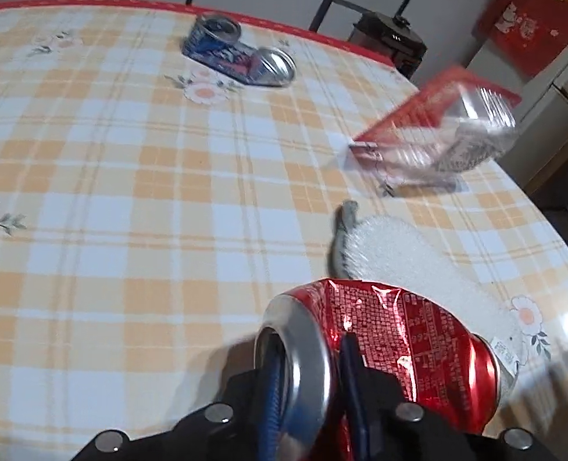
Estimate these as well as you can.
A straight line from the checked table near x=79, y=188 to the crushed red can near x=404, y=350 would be 193 mm long.
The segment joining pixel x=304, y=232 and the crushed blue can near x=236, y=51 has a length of 229 mm.
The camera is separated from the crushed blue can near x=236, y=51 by 341 mm.
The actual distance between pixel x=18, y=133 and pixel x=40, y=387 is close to 178 mm.
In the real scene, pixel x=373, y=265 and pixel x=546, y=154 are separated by 1840 mm, point to point.
